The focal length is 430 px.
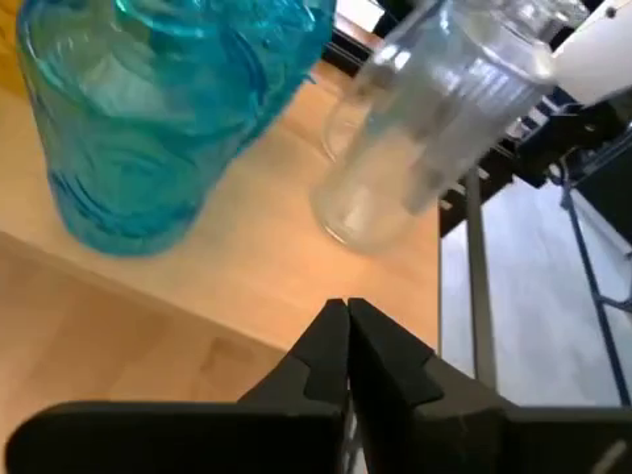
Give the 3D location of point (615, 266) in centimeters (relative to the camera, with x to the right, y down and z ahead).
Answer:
(176.5, 17.5, 254.3)

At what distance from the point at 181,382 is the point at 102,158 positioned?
0.706 ft

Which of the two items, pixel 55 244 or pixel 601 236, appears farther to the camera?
pixel 601 236

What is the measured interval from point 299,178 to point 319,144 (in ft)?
0.124

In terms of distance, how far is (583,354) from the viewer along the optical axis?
6.163ft

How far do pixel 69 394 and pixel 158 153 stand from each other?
21.5 cm

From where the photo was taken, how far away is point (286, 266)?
20.0 cm

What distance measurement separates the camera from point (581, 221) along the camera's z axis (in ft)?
8.714

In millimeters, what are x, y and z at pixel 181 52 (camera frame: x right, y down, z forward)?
(-35, -48, 110)

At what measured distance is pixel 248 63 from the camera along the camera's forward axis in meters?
0.122

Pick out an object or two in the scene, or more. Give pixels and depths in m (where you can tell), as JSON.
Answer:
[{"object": "clear vase", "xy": [432, 119]}, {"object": "round teal vase", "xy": [154, 119], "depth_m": 0.110}]

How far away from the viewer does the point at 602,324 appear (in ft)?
6.868

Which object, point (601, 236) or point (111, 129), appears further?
point (601, 236)

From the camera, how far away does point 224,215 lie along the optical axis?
201 mm

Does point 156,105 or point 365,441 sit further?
point 156,105

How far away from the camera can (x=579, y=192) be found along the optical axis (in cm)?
276.4

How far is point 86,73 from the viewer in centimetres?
10.6

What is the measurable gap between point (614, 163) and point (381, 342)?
308.3 cm
